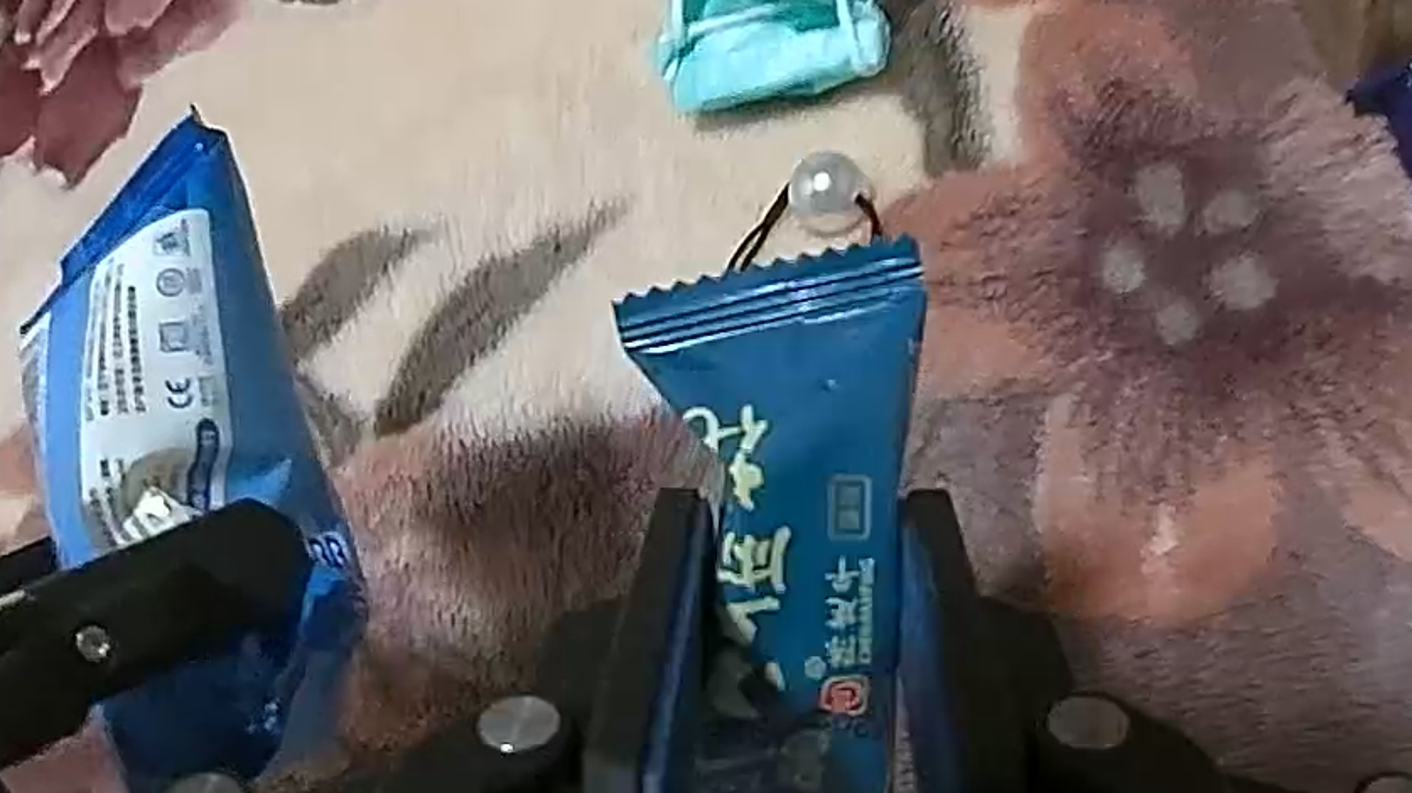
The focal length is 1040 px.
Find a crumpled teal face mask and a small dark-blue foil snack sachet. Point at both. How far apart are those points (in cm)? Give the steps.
Crumpled teal face mask: at (781, 34), depth ≈ 32.4 cm
Small dark-blue foil snack sachet: at (798, 540), depth ≈ 10.7 cm
Gap in the image plane ≈ 10.5 cm
Depth gap = 32.4 − 10.7 = 21.7 cm
Total distance = √(gap in the image plane² + depth gap²) = √(10.5² + 21.7²) = 24.1 cm
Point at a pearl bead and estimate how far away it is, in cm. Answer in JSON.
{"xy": [827, 203], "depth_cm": 30.0}
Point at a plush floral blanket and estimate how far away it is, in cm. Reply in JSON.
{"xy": [469, 0], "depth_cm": 42.6}
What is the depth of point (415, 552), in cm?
30.7
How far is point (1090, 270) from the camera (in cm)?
26.9
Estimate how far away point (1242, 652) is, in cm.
21.0
